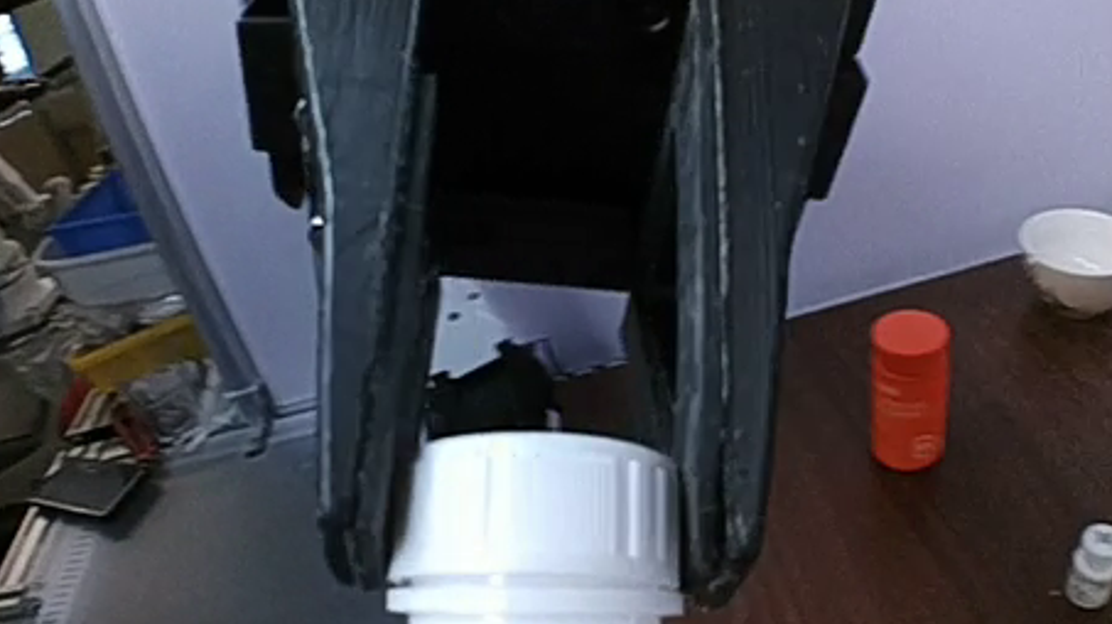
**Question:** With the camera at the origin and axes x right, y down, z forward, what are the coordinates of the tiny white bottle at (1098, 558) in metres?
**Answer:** [0.332, 0.131, 0.392]

